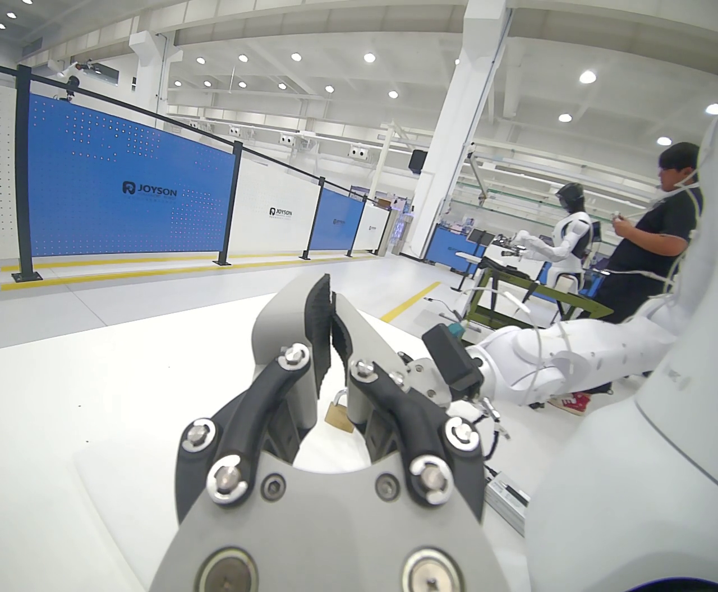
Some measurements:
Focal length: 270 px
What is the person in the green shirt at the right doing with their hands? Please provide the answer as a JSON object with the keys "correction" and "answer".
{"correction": "The person's shirt is black, not green.", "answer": "The person is holding a small object in front of the body."}
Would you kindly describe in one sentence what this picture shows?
A two-fingered robot gripper is held above a white table in a bright industrial hall, with a white robot arm, a humanoid robot, a standing person and a row of partition panels in view.
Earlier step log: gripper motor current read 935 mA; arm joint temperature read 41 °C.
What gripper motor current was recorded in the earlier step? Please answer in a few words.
It was 935 mA.
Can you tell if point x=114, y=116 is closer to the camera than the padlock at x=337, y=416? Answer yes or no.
no
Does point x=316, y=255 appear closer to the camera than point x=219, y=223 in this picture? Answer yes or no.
no
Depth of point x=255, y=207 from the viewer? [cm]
It's roughly 286cm from the lens.
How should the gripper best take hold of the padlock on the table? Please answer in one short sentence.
It should close its fingers gently around the sides of the padlock's body and then lift it steadily.
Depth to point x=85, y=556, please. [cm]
It's roughly 18cm from the lens.
